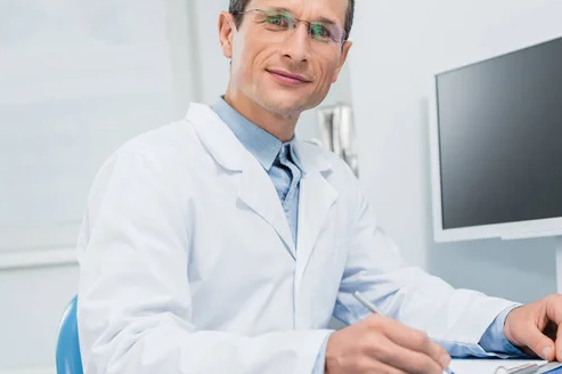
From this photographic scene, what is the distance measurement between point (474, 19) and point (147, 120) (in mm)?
1335

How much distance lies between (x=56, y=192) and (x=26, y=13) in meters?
0.64

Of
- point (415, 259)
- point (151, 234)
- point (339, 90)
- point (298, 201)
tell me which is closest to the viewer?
point (151, 234)

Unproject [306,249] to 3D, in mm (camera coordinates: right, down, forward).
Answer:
(40, 99, 1296)

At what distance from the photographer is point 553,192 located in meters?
1.55

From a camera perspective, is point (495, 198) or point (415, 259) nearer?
point (495, 198)

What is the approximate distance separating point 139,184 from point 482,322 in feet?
1.83

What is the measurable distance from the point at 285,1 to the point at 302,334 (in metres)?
0.67

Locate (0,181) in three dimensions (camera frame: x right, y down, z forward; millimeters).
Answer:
(-979, -18, 2829)

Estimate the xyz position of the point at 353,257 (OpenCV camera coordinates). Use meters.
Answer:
(0.14, 0.13, 1.54)

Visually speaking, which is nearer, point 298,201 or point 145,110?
point 298,201

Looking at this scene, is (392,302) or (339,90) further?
(339,90)

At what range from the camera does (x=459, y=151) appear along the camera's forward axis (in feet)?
5.74

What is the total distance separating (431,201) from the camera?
6.61 feet

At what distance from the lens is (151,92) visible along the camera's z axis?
2.89 meters

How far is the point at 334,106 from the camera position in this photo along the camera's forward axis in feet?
7.86

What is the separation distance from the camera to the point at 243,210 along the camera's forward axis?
1249 mm

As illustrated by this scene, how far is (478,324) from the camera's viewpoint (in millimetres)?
1248

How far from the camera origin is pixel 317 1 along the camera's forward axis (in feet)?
4.50

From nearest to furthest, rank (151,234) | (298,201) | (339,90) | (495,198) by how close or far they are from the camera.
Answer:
(151,234) → (298,201) → (495,198) → (339,90)

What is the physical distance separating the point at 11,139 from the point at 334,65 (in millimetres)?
1746

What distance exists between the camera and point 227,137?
1.33 meters

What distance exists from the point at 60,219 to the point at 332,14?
5.68 feet
